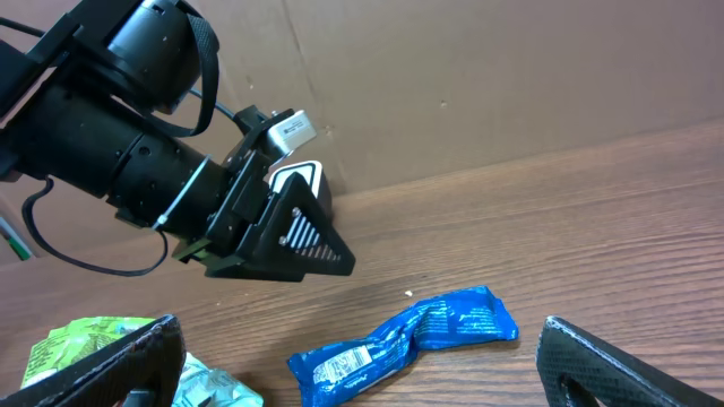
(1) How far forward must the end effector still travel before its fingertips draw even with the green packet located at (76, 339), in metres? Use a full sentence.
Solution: Counting only the direction the gripper points, the green packet located at (76, 339) is ahead of the jaw tips by 0.213 metres.
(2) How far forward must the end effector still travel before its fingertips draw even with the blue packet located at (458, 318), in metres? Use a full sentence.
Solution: Counting only the direction the gripper points, the blue packet located at (458, 318) is ahead of the jaw tips by 0.161 metres.
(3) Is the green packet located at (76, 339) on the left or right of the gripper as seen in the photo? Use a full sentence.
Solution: In this image, the green packet located at (76, 339) sits on the gripper's left.
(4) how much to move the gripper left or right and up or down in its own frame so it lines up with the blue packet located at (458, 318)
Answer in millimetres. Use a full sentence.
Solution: Aligning the claw with the blue packet located at (458, 318) in the end effector's frame takes 81 millimetres right and 139 millimetres down.
